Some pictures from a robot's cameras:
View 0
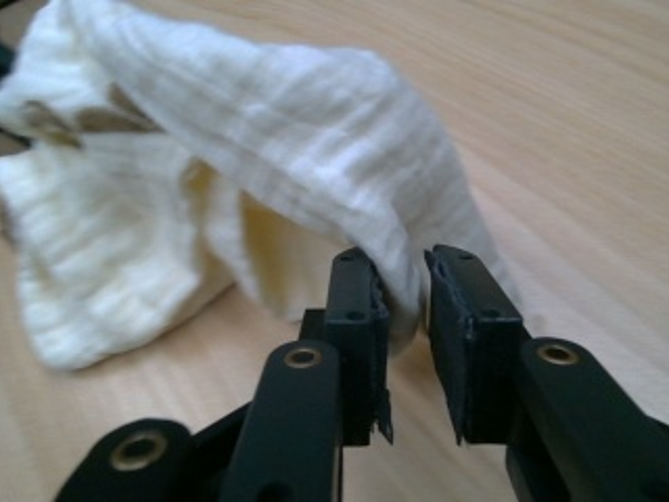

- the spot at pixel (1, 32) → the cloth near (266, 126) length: 10.6 in
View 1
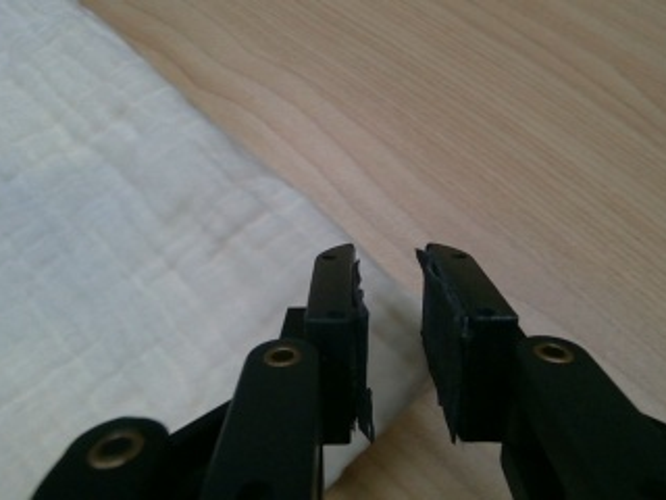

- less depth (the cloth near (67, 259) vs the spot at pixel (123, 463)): The spot at pixel (123, 463)
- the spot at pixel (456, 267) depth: 3.4 in
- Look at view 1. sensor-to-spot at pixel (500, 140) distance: 6.4 in
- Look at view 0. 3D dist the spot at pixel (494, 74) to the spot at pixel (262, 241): 4.9 in
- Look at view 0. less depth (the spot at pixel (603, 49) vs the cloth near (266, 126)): The cloth near (266, 126)
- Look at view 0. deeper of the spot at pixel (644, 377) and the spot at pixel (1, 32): The spot at pixel (1, 32)
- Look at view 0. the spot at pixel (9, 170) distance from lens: 6.9 in
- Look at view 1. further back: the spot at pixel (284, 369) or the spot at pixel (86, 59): The spot at pixel (86, 59)
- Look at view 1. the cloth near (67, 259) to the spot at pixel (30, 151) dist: 2.1 in
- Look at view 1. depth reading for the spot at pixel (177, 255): 5.8 in
